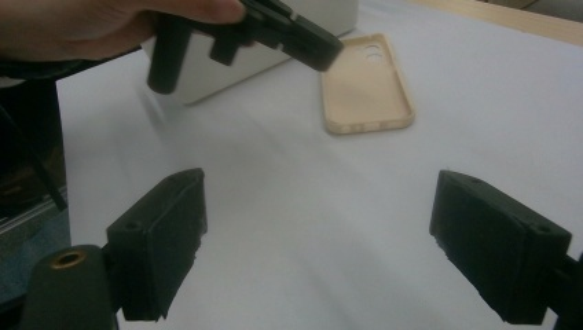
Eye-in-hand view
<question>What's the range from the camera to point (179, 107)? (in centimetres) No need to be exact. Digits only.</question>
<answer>35</answer>
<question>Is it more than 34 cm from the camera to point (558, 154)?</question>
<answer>No.</answer>
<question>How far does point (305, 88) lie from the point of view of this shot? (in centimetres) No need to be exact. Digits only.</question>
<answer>33</answer>
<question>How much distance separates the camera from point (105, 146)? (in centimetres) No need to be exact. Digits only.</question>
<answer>33</answer>
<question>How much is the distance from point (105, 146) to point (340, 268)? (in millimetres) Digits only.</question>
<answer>286</answer>
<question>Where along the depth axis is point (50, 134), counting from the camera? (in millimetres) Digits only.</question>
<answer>1118</answer>
